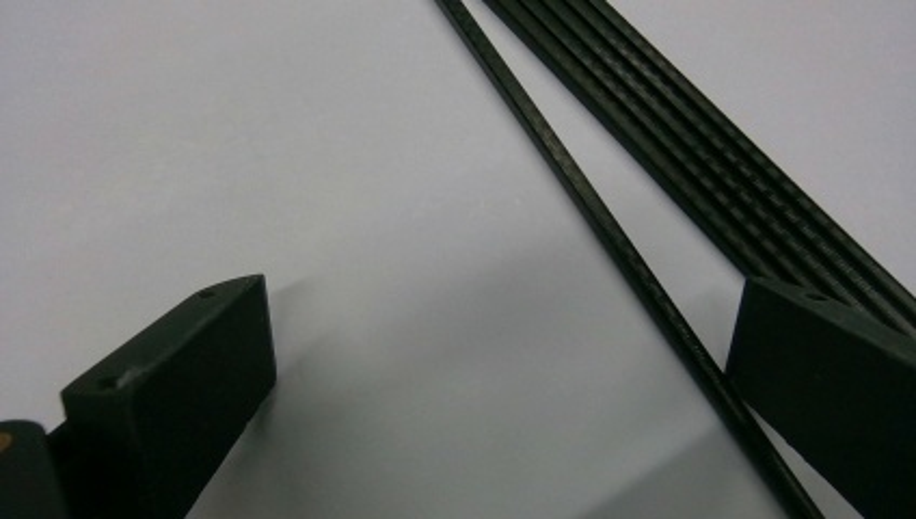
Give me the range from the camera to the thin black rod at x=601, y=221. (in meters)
approx. 0.115 m

